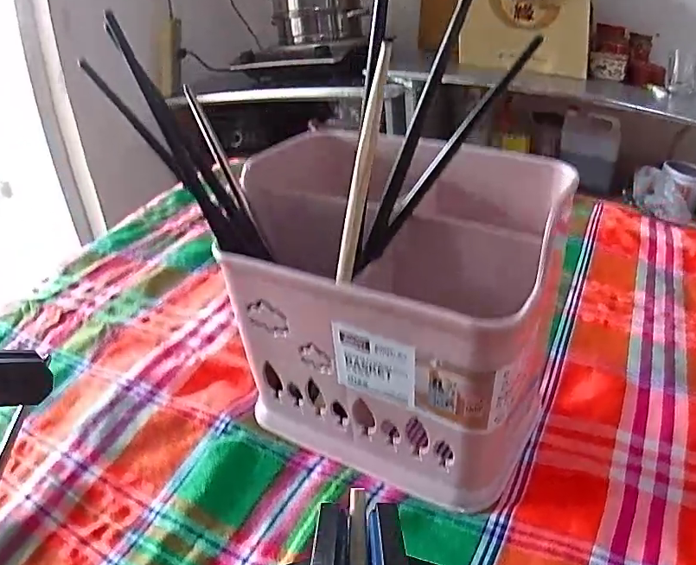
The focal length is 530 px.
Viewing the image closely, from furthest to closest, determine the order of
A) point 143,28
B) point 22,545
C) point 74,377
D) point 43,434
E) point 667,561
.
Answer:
1. point 143,28
2. point 74,377
3. point 43,434
4. point 22,545
5. point 667,561

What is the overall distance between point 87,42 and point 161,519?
135.6cm

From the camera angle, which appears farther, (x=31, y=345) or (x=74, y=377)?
(x=31, y=345)

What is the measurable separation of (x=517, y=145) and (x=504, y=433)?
1330 mm

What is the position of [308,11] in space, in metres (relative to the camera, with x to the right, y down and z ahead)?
(-0.104, -0.732, 1.290)

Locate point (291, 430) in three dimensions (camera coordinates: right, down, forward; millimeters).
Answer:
(-31, 80, 281)

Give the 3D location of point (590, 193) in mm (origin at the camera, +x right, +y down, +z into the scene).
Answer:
(661, -269, 1360)

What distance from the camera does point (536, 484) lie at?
23.8cm

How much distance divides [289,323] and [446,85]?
4.207 ft

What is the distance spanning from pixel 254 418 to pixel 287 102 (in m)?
1.30

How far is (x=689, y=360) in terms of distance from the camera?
1.010 ft

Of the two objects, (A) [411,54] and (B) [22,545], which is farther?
(A) [411,54]

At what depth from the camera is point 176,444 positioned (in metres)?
0.28

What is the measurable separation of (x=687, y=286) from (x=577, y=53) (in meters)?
0.94

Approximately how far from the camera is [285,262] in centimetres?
27.8

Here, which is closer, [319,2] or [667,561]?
[667,561]

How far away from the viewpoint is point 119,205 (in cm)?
143.0

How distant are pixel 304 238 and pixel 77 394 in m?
0.20

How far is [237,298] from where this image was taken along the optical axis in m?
0.25

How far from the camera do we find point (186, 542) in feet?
0.75

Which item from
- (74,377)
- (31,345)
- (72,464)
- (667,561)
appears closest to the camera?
(667,561)

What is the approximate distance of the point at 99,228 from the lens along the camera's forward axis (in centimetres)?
142.6

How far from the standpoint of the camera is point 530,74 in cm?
114.7
